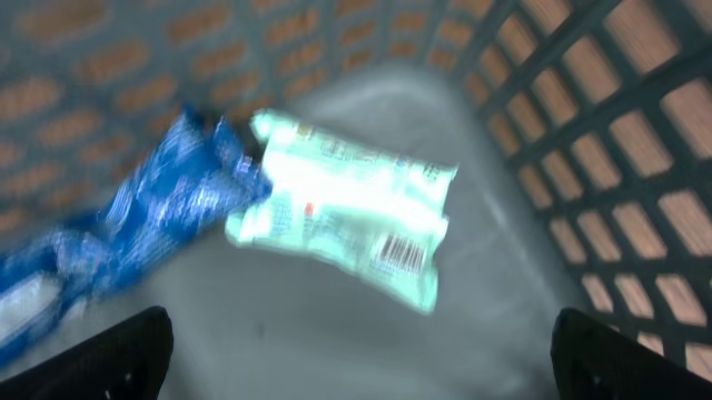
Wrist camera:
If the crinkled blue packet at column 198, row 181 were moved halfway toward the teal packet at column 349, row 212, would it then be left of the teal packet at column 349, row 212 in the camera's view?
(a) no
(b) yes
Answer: b
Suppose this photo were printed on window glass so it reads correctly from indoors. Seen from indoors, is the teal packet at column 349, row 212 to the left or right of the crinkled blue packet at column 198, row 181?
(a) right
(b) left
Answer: a
